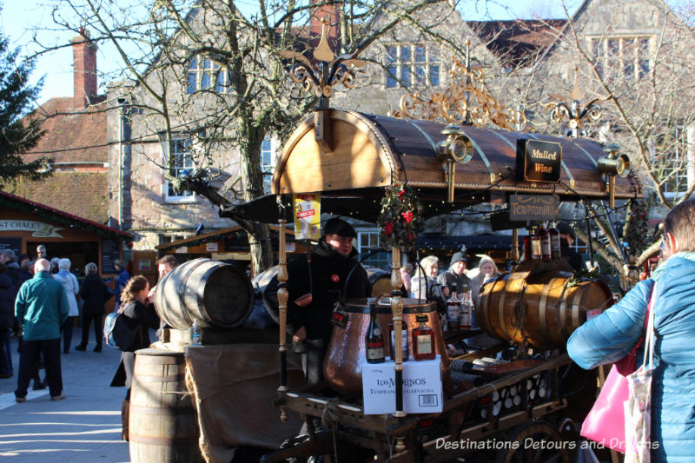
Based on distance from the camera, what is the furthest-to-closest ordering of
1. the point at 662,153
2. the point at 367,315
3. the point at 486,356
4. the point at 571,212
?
1. the point at 571,212
2. the point at 662,153
3. the point at 486,356
4. the point at 367,315

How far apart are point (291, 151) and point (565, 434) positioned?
120 inches

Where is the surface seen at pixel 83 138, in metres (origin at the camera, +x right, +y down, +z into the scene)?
(-10.19, -3.59, 24.91)

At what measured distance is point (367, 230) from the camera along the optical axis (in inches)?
715

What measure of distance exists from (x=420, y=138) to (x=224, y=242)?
42.8 feet

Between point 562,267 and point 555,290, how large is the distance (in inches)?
22.2

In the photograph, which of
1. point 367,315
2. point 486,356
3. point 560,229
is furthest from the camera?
point 560,229

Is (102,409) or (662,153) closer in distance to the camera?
(102,409)

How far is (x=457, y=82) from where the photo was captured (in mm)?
5668

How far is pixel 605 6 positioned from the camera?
16.8m

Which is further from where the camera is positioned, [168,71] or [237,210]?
[168,71]

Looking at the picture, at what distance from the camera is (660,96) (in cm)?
1190

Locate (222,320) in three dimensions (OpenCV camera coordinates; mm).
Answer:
(-1022, 726, 5285)

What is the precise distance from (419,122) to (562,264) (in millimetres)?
1903

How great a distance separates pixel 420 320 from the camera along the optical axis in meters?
4.13

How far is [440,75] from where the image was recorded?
51.0 feet

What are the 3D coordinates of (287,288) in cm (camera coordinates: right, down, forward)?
(-46, 44, 494)

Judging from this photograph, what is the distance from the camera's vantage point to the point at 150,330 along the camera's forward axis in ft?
43.0

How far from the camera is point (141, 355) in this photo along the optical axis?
16.8 feet

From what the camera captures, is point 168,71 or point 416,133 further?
point 168,71

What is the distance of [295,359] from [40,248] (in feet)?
25.8

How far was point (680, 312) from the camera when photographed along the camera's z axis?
255cm

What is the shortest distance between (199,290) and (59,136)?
76.9ft
